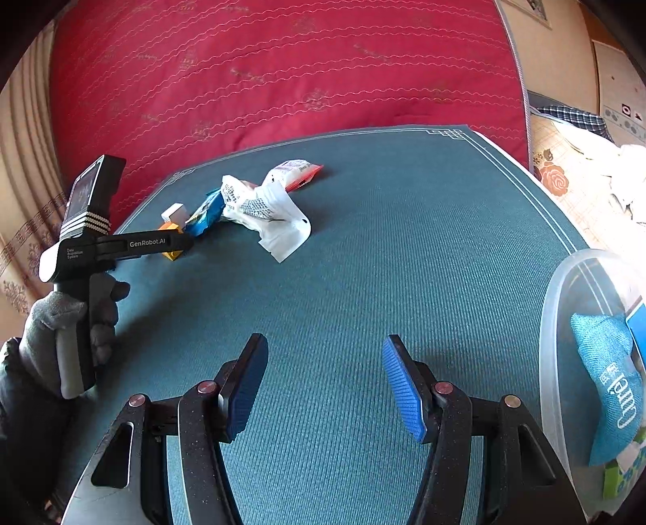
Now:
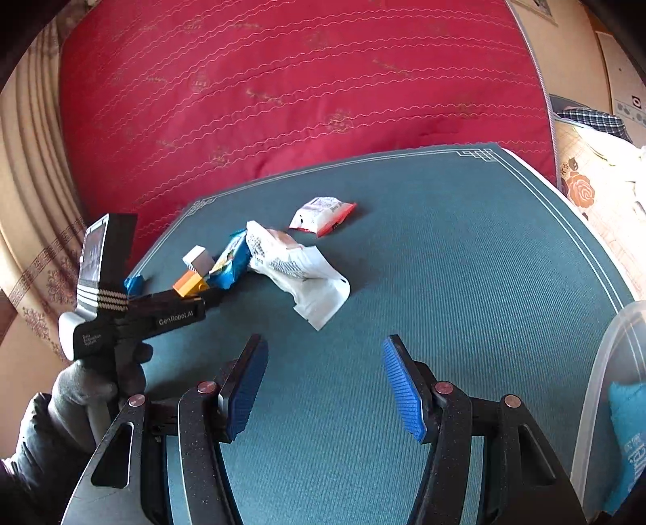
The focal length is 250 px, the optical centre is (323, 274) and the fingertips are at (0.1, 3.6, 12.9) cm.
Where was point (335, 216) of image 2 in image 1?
[303, 175]
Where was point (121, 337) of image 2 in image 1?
[100, 253]
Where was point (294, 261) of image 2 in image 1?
[261, 198]
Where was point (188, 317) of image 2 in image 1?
[160, 243]
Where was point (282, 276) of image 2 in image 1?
[250, 218]
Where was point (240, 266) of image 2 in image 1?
[214, 216]
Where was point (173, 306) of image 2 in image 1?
[147, 234]
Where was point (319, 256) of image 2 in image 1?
[281, 191]
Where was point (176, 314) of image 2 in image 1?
[148, 240]
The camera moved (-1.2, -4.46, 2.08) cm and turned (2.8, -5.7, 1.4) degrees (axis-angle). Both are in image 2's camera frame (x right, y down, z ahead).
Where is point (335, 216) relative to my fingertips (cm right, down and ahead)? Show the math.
Same point in image 1: (303, 175)
Lens distortion: too large to triangulate
Estimated depth ≈ 29.7 cm
Right of the camera = (x - centre x) × depth / focal length = (335 - 323) × 29.7 / 250 = 1.4 cm
Down from the camera = (y - centre y) × depth / focal length = (216 - 274) × 29.7 / 250 = -6.9 cm
Offset = (right, down, depth) - fingertips = (1.4, -6.9, 29.7) - (0.1, 3.6, 12.9) = (1.3, -10.5, 16.8) cm
Between the fingers? no
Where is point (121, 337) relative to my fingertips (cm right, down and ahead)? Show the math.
Same point in image 1: (100, 253)
Lens distortion: too large to triangulate
Estimated depth ≈ 13.6 cm
Right of the camera ≈ -15.0 cm
Down from the camera ≈ 4.7 cm
Offset = (right, down, depth) - fingertips = (-15.0, 4.7, 13.6) - (0.1, 3.6, 12.9) = (-15.1, 1.1, 0.7) cm
Between the fingers? no
